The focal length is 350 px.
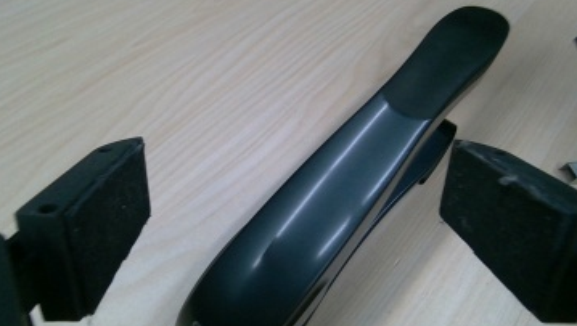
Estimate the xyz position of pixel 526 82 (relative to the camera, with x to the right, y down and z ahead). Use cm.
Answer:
(20.5, -7.0, 30.8)

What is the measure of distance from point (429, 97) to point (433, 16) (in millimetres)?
239

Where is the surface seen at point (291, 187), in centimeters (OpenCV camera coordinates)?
(0.1, 1.0, 15.0)

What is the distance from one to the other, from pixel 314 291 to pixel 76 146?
0.210 metres

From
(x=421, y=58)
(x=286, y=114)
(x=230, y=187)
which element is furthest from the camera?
(x=286, y=114)

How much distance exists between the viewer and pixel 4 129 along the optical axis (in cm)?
25.6

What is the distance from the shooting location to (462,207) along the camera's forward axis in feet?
0.304

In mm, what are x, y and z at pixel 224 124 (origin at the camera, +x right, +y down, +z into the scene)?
(-50, -30, 268)

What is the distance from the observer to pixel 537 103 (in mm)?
296

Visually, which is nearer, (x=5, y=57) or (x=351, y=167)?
(x=351, y=167)

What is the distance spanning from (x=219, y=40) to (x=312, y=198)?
230 millimetres

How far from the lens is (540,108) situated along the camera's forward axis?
293 millimetres

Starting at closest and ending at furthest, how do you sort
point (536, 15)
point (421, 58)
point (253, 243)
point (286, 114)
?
point (253, 243), point (421, 58), point (286, 114), point (536, 15)

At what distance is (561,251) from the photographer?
0.218ft

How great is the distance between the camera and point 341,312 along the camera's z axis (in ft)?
0.656

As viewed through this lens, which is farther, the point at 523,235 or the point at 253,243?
the point at 253,243

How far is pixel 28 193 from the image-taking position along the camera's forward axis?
0.228 m

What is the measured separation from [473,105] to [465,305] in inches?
6.40

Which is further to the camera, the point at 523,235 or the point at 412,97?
the point at 412,97

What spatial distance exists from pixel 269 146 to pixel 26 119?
0.193 meters

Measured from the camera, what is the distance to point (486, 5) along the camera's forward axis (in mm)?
369

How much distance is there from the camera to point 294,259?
14.0 centimetres

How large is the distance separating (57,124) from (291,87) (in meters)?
0.188
